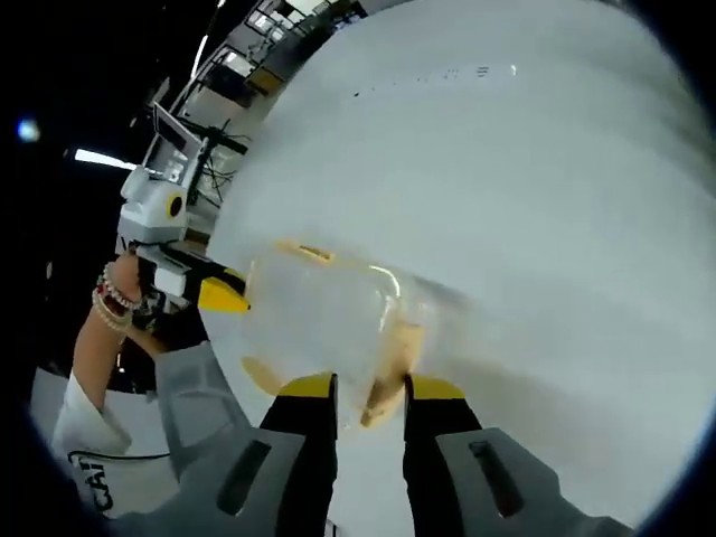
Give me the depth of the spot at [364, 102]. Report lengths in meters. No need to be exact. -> 0.30 m
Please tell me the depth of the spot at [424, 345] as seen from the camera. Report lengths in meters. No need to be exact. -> 0.18 m
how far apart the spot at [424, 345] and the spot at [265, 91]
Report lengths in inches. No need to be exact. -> 207 in
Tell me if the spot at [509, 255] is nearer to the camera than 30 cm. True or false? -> true
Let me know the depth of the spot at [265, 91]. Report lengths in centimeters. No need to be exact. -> 337 cm
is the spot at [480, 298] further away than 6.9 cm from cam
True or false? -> true
